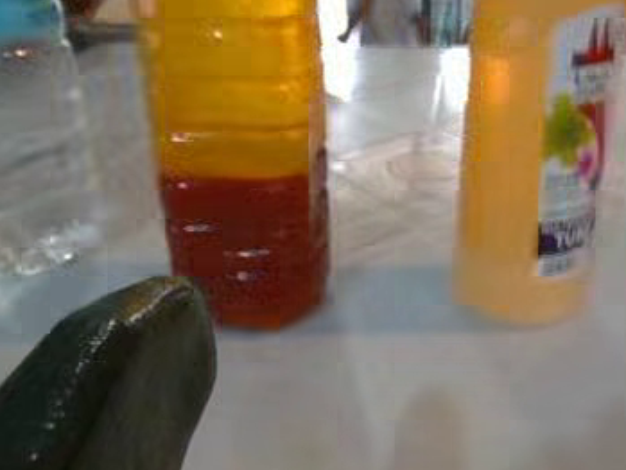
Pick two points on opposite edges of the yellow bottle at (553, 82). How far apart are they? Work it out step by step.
Actual size: about 5.0 cm
Edges: (470, 75), (616, 88)
Size in pixels = sqrt((616 - 470)^2 + (88 - 75)^2) = 147 px
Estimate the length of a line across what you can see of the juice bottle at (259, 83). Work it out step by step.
Actual size: about 5.7 cm
Edges: (148, 91), (321, 79)
Size in pixels = sqrt((321 - 148)^2 + (91 - 79)^2) = 173 px
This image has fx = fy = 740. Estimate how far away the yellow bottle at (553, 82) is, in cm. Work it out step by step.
Distance = focal length * actual size / size in pixels = 740 * 5.0 / 147 = 25.2 cm
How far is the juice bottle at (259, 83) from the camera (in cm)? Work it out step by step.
Distance = focal length * actual size / size in pixels = 740 * 5.7 / 173 = 24.4 cm
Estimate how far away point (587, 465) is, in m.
0.20
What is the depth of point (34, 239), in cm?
30.5
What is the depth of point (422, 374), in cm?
24.3
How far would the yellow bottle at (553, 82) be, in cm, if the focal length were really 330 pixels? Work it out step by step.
Distance = focal length * actual size / size in pixels = 330 * 5.0 / 147 = 11.2 cm
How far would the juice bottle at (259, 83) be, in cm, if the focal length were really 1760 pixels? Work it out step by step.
Distance = focal length * actual size / size in pixels = 1760 * 5.7 / 173 = 58.0 cm
